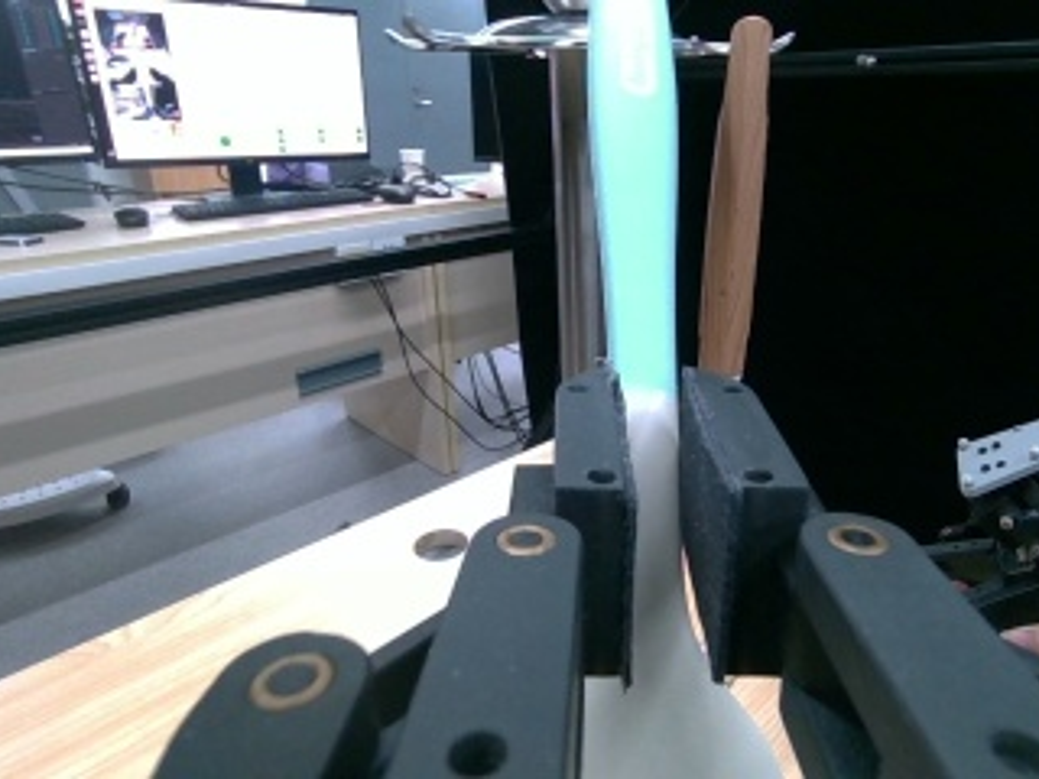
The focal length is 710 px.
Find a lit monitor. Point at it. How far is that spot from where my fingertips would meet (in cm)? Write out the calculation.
Where the fingertips would meet: at (635, 436), depth ≈ 11.4 cm
Lit monitor: at (228, 76), depth ≈ 162.7 cm
Forward = object depth − fingertip depth = 162.7 − 11.4 = 151.3 cm
Right of the fingertips ≈ -81.6 cm
Down from the fingertips ≈ -73.7 cm
Distance = √(forward² + right² + down²) = √(151.3² + (-81.6)² + (-73.7)²) = 187.0 cm
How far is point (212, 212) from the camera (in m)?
1.563
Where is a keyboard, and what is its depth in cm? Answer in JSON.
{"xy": [267, 202], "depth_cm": 166.0}
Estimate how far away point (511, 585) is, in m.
0.065
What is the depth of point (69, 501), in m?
1.707
